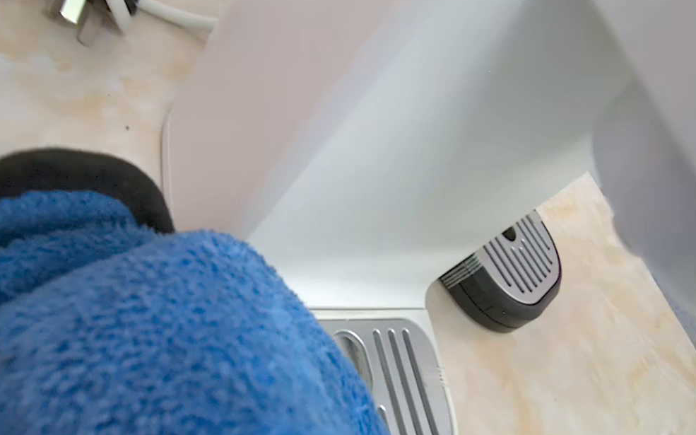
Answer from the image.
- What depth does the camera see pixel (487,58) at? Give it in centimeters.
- 11.9 cm
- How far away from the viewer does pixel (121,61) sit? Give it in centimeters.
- 22.8 cm
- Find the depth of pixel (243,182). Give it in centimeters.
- 14.7 cm
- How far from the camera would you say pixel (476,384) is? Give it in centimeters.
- 26.7 cm
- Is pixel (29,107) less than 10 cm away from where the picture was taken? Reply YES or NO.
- NO
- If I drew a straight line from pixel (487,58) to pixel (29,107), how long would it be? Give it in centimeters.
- 17.3 cm
